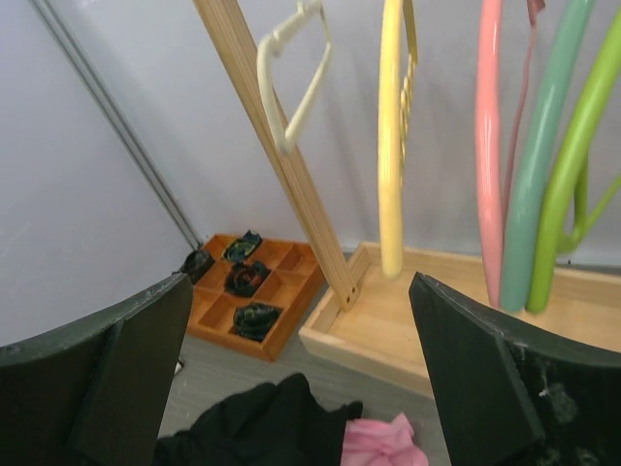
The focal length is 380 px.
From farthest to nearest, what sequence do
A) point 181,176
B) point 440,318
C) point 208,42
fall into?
point 181,176, point 208,42, point 440,318

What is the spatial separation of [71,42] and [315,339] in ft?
2.503

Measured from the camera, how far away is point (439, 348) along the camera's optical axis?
0.120 meters

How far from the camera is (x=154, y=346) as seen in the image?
0.378 ft

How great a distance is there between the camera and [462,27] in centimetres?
49.5

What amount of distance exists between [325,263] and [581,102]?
0.466 meters

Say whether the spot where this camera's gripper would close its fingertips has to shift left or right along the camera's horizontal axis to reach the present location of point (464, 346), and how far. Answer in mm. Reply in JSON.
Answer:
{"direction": "right", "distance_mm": 44}

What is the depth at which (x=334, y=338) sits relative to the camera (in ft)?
1.947

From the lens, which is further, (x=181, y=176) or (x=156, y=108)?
(x=181, y=176)

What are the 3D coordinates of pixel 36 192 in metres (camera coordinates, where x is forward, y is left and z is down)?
(0.751, 0.536, -0.089)

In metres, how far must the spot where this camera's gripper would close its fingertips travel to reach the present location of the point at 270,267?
0.676

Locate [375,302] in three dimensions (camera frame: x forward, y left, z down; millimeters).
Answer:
(681, -126, 116)

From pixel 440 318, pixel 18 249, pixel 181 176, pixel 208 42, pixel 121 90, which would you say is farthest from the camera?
pixel 181 176

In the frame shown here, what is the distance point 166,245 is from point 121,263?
133mm

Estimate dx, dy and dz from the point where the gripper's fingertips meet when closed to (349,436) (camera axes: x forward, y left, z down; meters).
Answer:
(0.299, -0.055, 0.218)

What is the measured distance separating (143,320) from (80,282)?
0.851 m

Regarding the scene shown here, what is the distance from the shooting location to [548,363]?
0.066 meters

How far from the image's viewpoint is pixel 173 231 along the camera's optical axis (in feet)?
3.364

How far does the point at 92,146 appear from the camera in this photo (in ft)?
2.737

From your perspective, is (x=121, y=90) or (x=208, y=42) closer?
(x=208, y=42)

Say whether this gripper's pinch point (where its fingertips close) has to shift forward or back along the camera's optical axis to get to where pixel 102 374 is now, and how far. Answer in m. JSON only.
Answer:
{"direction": "back", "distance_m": 0.064}

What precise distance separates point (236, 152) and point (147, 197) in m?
0.304

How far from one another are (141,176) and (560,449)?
3.272 feet

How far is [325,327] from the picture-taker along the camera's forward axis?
65.7 cm

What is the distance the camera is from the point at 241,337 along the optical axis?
2.208 feet

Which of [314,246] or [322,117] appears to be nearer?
[314,246]

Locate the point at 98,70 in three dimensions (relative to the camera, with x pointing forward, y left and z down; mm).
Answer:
(806, 442, -357)
